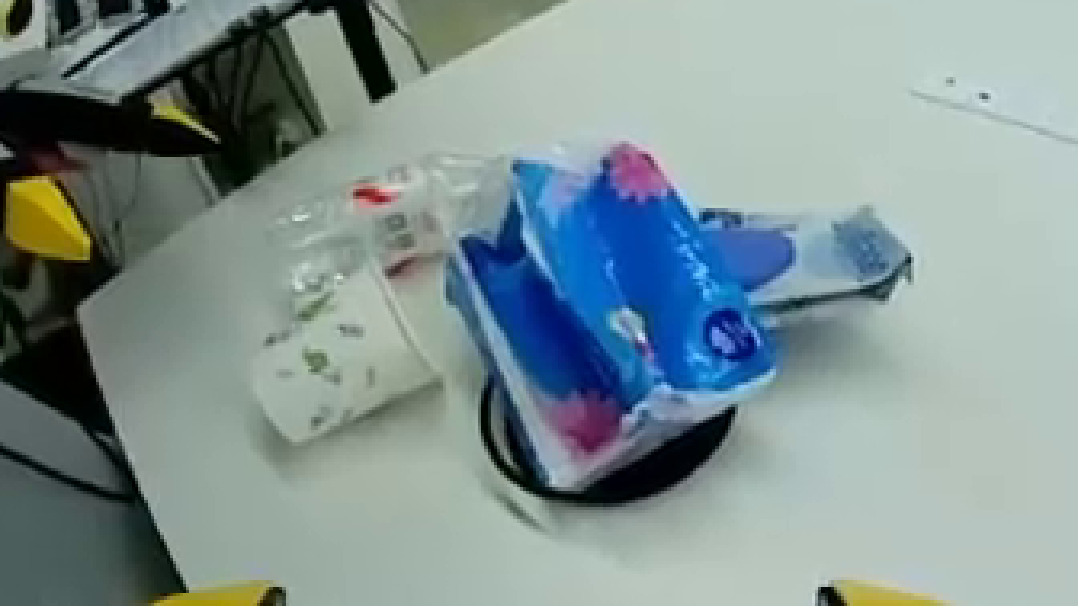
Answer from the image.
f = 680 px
check: width of the blue plastic tissue pack at [617, 335] < 6 cm?
no

